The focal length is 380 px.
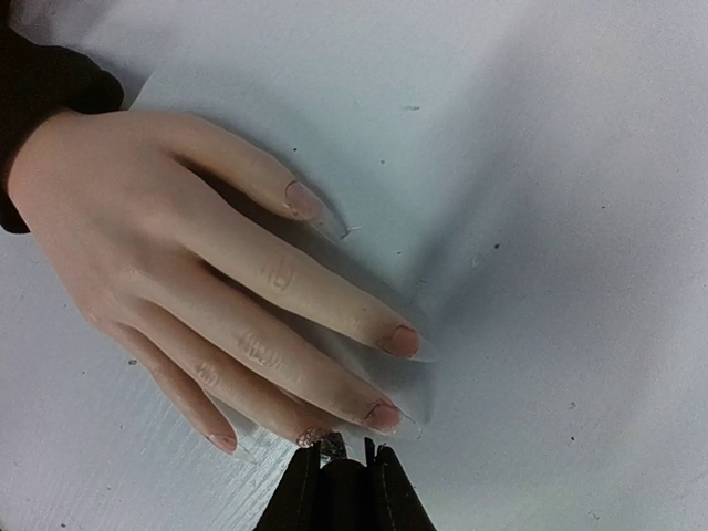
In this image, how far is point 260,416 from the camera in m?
0.11

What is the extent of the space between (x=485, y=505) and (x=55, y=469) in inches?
8.27

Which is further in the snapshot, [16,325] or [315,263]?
[16,325]

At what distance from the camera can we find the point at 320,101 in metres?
0.14

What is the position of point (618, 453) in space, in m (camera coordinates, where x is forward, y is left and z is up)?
(0.107, -0.103, -0.071)

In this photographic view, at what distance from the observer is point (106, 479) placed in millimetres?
137

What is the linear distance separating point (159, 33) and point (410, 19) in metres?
0.13

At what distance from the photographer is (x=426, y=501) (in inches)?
4.60

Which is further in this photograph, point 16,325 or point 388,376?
point 16,325

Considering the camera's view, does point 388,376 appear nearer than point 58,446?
Yes

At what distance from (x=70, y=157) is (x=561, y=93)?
0.623 feet

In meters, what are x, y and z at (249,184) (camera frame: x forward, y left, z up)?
(0.121, 0.032, 0.027)

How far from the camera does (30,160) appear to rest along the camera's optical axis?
4.48 inches

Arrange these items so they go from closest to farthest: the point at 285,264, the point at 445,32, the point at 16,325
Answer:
the point at 285,264 < the point at 445,32 < the point at 16,325

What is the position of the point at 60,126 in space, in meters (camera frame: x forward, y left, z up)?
(0.118, 0.116, 0.057)

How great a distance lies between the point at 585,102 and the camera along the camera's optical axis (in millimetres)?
121

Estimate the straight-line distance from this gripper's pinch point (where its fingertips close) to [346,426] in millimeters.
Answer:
27

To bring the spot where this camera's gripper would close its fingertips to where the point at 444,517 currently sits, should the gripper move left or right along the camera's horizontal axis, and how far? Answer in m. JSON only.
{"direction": "right", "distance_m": 0.033}

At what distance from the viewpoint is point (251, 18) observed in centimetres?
14.7

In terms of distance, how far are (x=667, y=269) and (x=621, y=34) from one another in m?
0.11

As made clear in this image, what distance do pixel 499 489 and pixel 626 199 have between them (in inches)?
4.59

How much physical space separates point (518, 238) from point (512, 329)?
3.1cm

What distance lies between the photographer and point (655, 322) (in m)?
0.11

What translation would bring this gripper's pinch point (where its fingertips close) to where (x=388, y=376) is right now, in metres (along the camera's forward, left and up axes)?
(0.030, -0.012, 0.014)

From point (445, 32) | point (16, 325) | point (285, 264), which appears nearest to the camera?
point (285, 264)

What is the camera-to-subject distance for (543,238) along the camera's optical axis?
0.392ft

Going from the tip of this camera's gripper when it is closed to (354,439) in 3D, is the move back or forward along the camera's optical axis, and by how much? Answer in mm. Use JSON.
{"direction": "forward", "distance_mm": 27}
